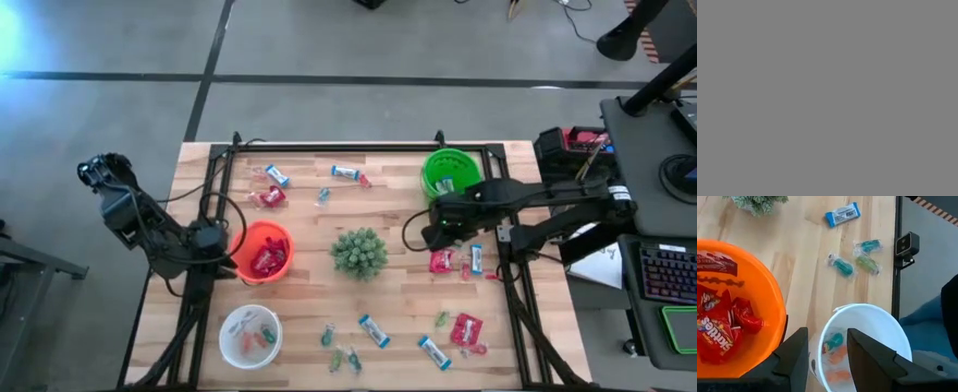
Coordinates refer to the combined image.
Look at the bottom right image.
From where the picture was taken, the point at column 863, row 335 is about 9.7 cm away.
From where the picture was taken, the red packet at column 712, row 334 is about 26.0 cm away.
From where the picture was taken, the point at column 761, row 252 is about 37.3 cm away.
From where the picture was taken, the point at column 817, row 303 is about 39.1 cm away.
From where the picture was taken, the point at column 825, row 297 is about 40.1 cm away.
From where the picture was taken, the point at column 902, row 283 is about 54.9 cm away.
